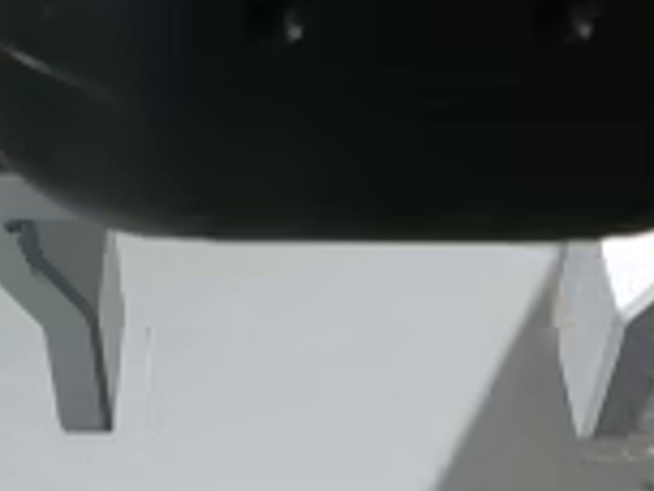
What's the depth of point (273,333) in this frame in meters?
Point (273,333) has a depth from the camera of 1.52 m.
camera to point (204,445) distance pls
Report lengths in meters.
Point (204,445) has a depth from the camera of 1.39 m.
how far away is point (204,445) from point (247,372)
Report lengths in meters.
The vector from point (247,372) to point (204,445) has a length of 0.12 m.
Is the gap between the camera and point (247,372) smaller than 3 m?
yes
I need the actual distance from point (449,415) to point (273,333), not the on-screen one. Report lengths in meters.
The vector from point (449,415) to point (273,333) has a length of 0.24 m.
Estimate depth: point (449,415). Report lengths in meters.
Point (449,415) is at a depth of 1.41 m.
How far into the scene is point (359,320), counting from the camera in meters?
The photo places point (359,320) at a depth of 1.53 m.
